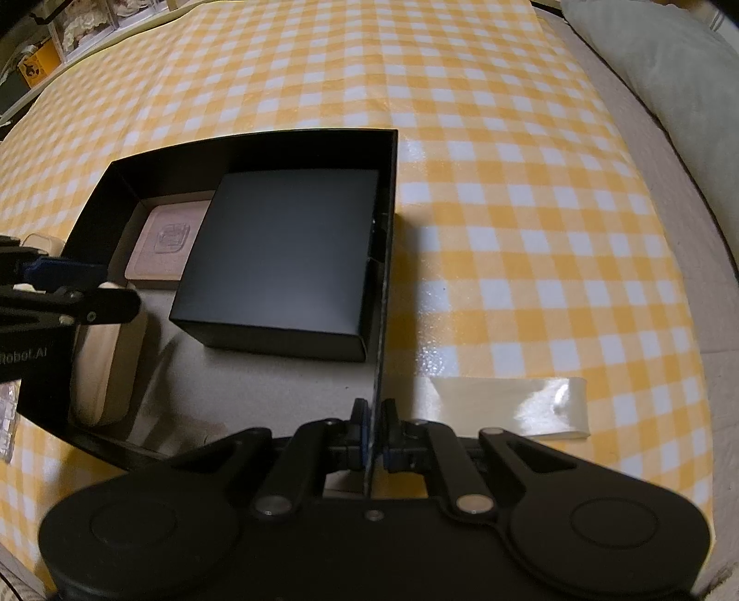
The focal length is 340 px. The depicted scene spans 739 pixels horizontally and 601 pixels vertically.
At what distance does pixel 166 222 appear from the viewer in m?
0.202

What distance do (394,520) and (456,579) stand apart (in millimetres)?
16

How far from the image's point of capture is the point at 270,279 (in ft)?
0.501

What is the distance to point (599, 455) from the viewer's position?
0.522 ft

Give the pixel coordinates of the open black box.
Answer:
(387, 193)

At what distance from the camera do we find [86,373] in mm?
151

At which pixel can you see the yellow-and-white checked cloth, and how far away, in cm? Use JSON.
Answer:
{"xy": [531, 231], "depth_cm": 20.9}

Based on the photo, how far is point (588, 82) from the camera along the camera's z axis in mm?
277

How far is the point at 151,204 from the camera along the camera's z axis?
0.206 meters

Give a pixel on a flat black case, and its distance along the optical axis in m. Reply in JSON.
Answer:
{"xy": [281, 259], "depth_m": 0.156}

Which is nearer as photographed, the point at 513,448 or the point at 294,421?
the point at 513,448

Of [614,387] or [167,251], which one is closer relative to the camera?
[614,387]

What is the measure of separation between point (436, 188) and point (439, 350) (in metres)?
0.112

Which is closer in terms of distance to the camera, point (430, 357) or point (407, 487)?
point (407, 487)

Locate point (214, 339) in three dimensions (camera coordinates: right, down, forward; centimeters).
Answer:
(-8.4, 1.0, 16.5)

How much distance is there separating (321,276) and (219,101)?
10.11 inches

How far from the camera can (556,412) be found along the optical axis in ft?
0.522

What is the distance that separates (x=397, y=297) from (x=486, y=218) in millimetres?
83

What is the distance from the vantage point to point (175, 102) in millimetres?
265

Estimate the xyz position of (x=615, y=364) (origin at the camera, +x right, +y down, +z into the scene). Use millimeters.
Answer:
(152, 28, 178)
